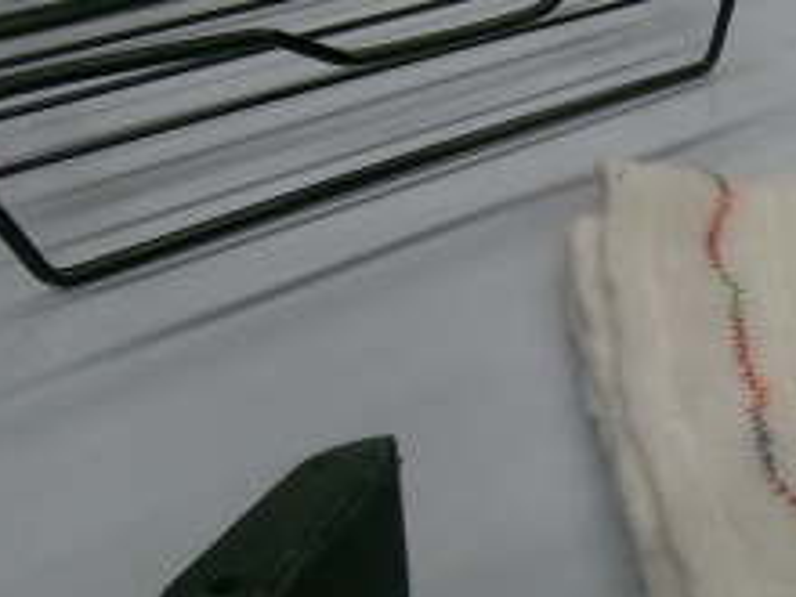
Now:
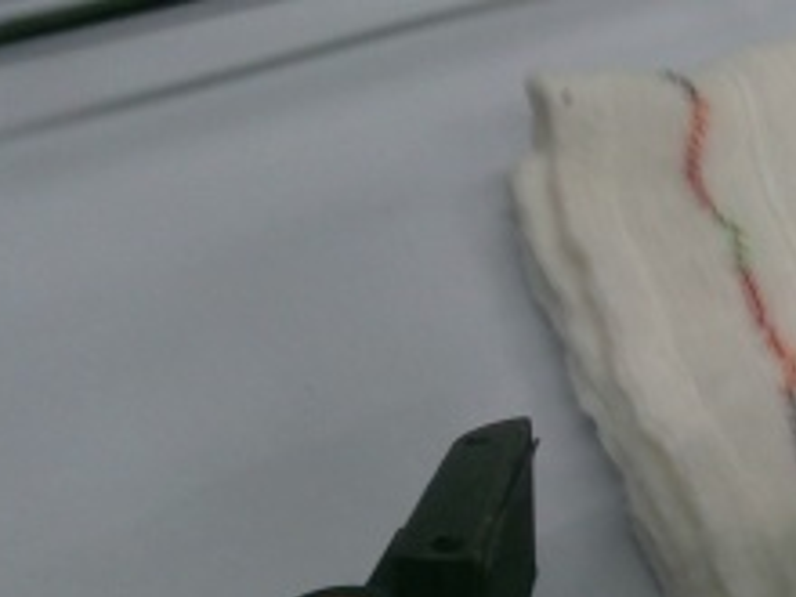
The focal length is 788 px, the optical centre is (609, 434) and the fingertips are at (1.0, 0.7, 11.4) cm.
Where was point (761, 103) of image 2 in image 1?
[779, 200]
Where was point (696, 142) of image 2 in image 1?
[719, 220]
